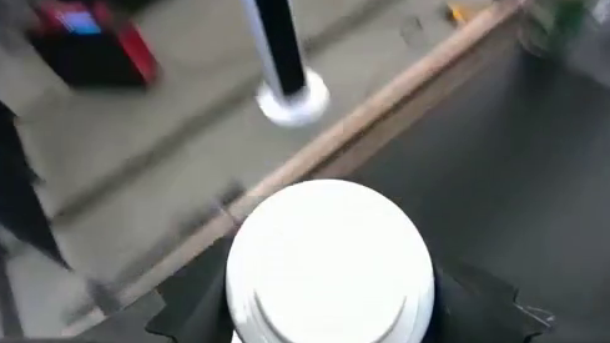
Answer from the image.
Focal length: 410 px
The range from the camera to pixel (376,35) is 189 centimeters.
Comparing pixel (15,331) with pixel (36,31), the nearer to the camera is pixel (15,331).
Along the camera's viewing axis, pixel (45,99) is 212 centimeters out.
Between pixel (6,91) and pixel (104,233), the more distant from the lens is pixel (6,91).
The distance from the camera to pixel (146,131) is 181 centimeters.
